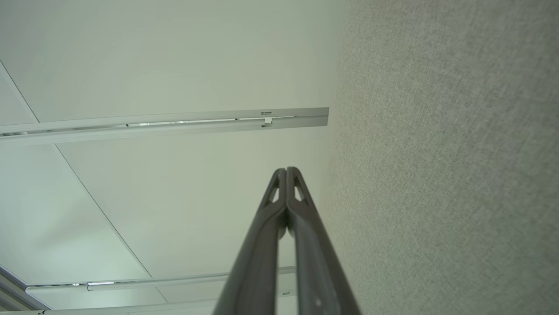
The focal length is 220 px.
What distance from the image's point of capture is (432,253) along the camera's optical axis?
0.162 metres

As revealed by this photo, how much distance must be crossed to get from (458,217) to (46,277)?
5.937ft

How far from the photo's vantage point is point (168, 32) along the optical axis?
570mm

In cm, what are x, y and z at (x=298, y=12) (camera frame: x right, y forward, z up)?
(4.8, 57.9, 38.8)

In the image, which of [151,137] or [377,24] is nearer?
[377,24]

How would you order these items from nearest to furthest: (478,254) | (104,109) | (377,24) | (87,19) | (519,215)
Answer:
(519,215) → (478,254) → (377,24) → (87,19) → (104,109)

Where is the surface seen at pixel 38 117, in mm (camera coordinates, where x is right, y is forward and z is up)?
(-765, 643, 123)

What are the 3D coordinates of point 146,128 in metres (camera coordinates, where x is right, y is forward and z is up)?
(-0.434, 0.694, 0.089)

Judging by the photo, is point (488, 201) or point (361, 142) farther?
point (361, 142)

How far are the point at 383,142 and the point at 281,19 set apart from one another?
525mm

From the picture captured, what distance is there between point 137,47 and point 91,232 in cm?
85.9

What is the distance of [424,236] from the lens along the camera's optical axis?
0.556 ft

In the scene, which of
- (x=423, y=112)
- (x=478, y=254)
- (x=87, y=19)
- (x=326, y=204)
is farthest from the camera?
(x=87, y=19)

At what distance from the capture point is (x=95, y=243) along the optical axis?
3.200 ft

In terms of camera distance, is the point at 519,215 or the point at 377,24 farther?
the point at 377,24

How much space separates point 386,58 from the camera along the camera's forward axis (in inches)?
8.02

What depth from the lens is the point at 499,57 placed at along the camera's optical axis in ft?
0.351

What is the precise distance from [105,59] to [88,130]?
24.5cm

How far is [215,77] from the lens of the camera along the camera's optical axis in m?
0.650

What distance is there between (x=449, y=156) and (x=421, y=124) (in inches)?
1.32

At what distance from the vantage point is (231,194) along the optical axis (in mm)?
912

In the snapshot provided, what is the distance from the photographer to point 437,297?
6.28 inches

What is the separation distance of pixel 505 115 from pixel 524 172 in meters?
0.030
